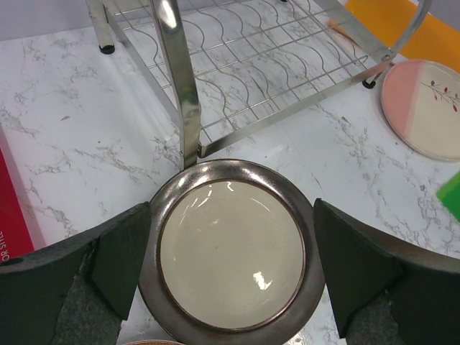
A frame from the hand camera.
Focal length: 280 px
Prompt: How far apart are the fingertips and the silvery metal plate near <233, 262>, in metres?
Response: I'd put it at 0.217 metres.

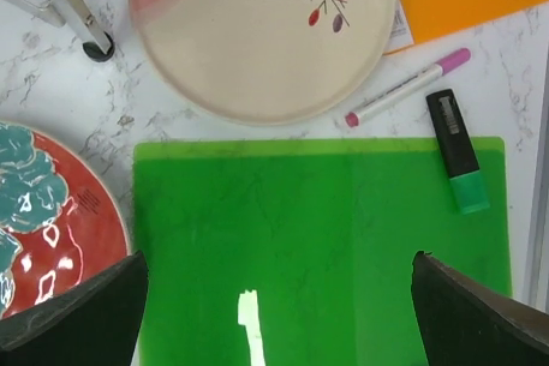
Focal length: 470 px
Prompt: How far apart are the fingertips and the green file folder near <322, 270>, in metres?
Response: I'd put it at 0.243 metres.

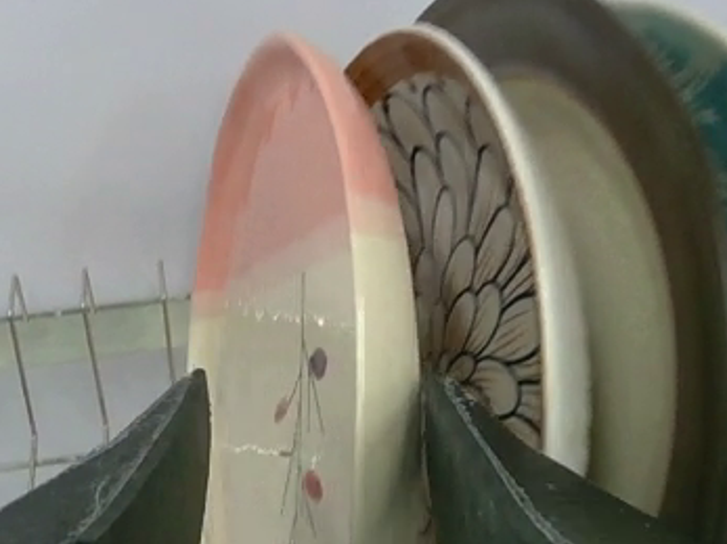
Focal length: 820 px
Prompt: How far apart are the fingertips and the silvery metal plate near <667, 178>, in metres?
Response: I'd put it at 0.083 metres.

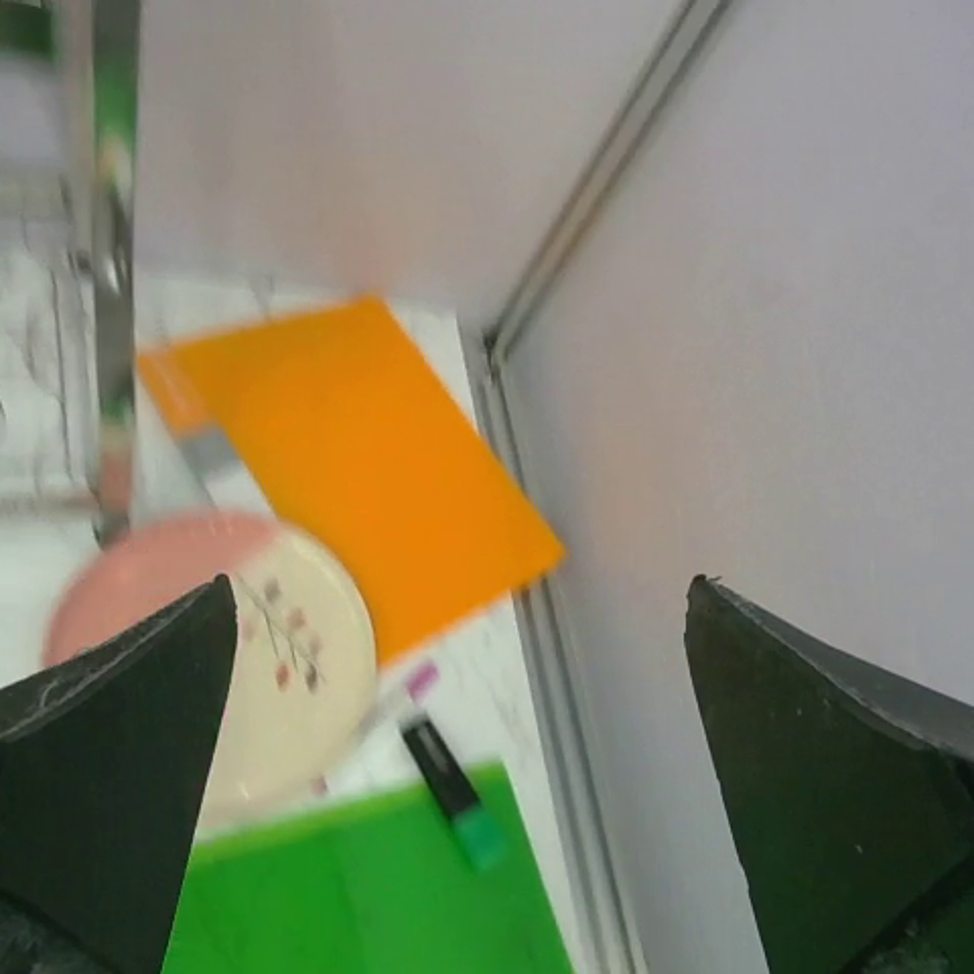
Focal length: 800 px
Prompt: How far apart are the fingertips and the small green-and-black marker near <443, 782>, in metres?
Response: I'd put it at 0.424 metres.

